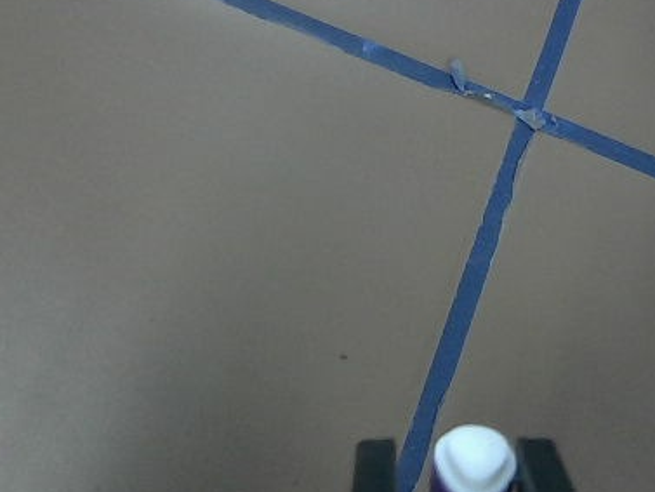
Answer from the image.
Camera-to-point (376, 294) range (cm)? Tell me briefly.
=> Maybe 32.8 cm.
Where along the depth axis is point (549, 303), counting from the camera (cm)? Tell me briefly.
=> About 33.4 cm from the camera.
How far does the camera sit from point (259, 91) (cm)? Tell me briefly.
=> Roughly 34.4 cm from the viewpoint.
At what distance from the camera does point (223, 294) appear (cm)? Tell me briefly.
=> That's 32.2 cm.
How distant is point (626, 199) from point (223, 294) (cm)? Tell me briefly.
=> They're about 18.0 cm apart.
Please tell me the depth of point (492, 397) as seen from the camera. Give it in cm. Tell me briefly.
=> I'd estimate 32.3 cm.
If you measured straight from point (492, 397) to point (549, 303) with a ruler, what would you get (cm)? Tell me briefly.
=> Close to 4.7 cm.
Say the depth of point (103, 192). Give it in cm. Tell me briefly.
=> The camera is 32.7 cm from point (103, 192).
